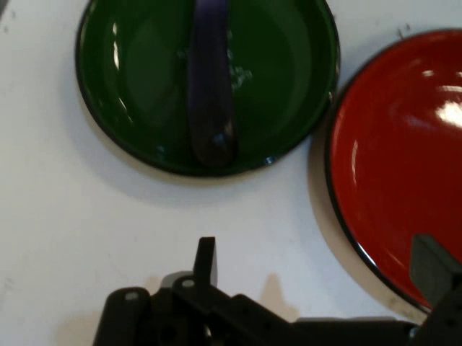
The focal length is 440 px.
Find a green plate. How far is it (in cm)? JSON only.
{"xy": [132, 48], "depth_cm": 39.8}
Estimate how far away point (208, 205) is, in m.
0.366
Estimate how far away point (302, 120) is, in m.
0.370
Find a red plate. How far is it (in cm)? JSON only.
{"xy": [395, 145], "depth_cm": 37.9}
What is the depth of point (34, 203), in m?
0.365
